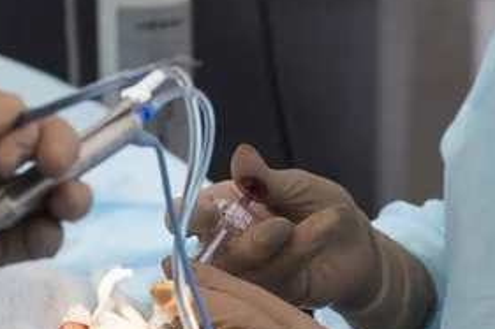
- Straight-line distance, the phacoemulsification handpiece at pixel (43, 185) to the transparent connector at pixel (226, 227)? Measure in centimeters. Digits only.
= 29.3
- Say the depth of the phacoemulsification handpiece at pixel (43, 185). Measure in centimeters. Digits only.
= 78.9
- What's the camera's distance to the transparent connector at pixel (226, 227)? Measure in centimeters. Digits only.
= 106.9
